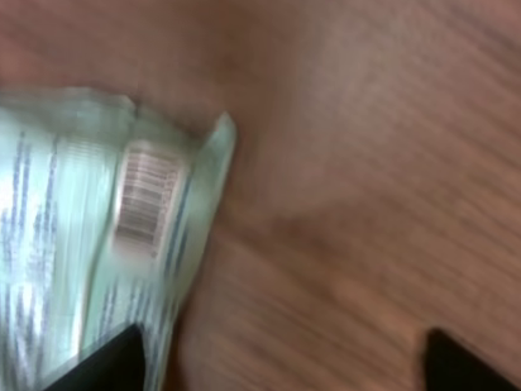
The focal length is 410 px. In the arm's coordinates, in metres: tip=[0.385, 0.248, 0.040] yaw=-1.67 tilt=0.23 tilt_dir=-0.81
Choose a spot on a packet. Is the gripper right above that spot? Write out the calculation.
Packet: pixel (22, 261)
Spot straight below the gripper: (276, 267)
Error right in the image ≈ -0.073 m
Error up in the image ≈ 0.010 m
Image right, in the arm's axes = (cos(yaw), sin(yaw)) = (cos(-1.67), sin(-1.67)) = (-0.099, -0.995)
Image up, in the arm's axes = (-sin(yaw), cos(yaw)) = (0.995, -0.099)
Move = error right * image right + error up * image up = -0.073 * (-0.099, -0.995) + 0.010 * (0.995, -0.099) = (0.017, 0.072) m
Target = tip + move = (0.385, 0.248) + (0.017, 0.072) = (0.402, 0.320) m
Length of the move = sqrt(0.017^2 + 0.072^2) = 0.074 m
Lined up (within 0.02 m)? 0.074 >= 0.02, so no
